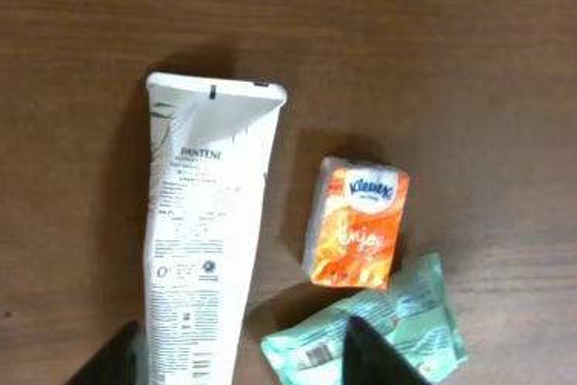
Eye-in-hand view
<question>Stitching this image onto the left end of a panorama, would the soft light green packet @ (406, 311) sit nearer the stitch line than the far edge?
A. yes
B. no</question>
<answer>A. yes</answer>
<question>Does nudging the white tube toward the right edge of the picture mean closing in on the soft light green packet @ (406, 311) sideways?
A. no
B. yes</question>
<answer>B. yes</answer>
